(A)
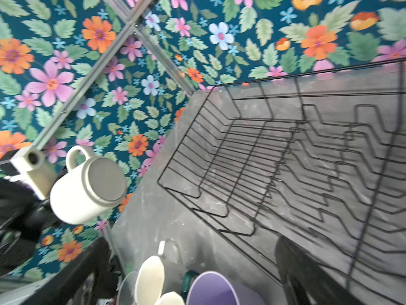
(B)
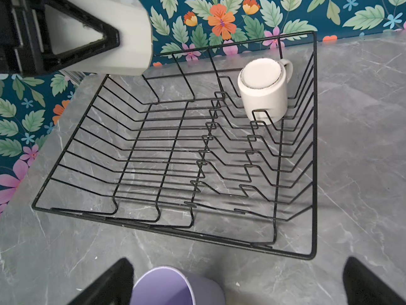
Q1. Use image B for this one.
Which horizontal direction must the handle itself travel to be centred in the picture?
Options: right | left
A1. left

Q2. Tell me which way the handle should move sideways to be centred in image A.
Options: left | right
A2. right

